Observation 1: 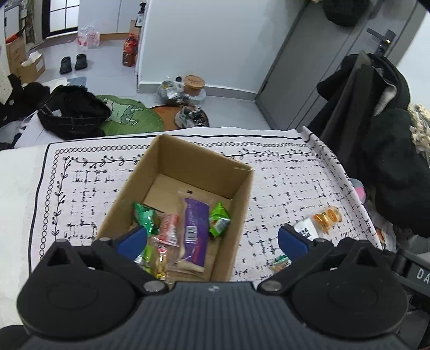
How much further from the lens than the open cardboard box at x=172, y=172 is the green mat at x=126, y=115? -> 0.698 m.
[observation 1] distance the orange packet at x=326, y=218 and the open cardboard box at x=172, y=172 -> 0.316 m.
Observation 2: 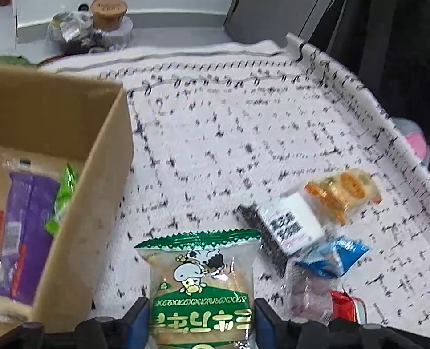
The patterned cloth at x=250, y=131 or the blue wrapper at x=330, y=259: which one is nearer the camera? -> The blue wrapper.
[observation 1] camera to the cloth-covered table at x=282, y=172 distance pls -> 0.438 m.
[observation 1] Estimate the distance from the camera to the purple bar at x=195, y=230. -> 0.280 m.
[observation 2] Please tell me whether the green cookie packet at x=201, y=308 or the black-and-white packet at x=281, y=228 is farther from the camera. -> The black-and-white packet.
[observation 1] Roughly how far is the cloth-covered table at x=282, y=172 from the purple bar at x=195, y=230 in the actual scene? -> 0.258 m.
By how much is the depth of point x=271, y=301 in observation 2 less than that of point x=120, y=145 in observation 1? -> 0.113 m.
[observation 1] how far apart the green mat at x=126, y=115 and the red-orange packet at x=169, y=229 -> 0.993 m.
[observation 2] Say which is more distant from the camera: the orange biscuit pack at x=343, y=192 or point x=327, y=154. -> Point x=327, y=154.
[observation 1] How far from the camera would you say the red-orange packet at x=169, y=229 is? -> 0.278 m.
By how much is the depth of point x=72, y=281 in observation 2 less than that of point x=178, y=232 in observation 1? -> 0.123 m.
